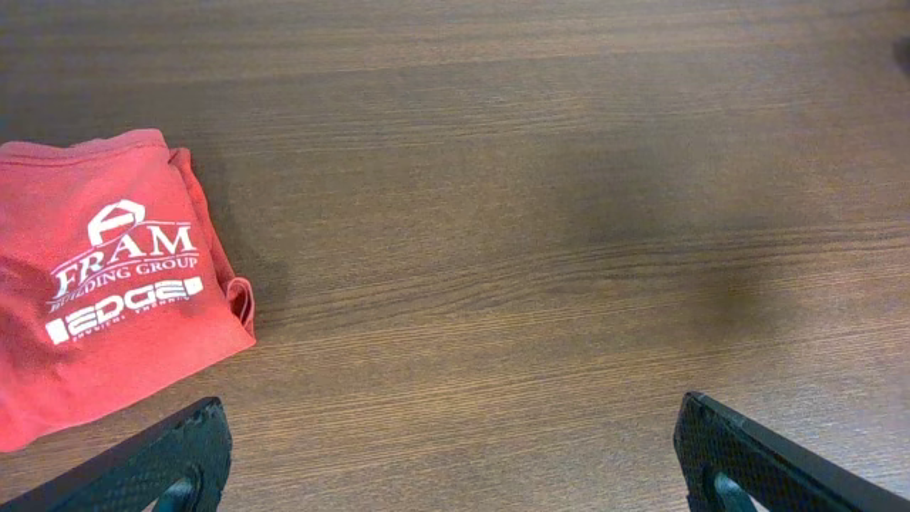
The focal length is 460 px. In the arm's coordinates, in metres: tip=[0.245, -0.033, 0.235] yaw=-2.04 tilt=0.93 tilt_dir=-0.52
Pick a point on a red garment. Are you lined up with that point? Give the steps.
Red garment: pixel (128, 300)
Where the gripper would land if lowered vertically: (431, 471)
Gap right in the image ≈ -0.200 m
Gap up in the image ≈ 0.095 m
Image right, in the arm's axes = (cos(yaw), sin(yaw)) = (cos(-2.04), sin(-2.04)) = (-0.452, -0.892)
Image up, in the arm's axes = (-sin(yaw), cos(yaw)) = (0.892, -0.452)
Move = gap right · image right + gap up · image up = -0.200 · (-0.452, -0.892) + 0.095 · (0.892, -0.452) = (0.175, 0.135) m
Goal = tip + move = (0.245, -0.033) + (0.175, 0.135) = (0.420, 0.102) m
Distance to move = √(0.175² + 0.135²) = 0.221 m
Lined up (within 0.02 m)? 0.221 ≥ 0.02, so no
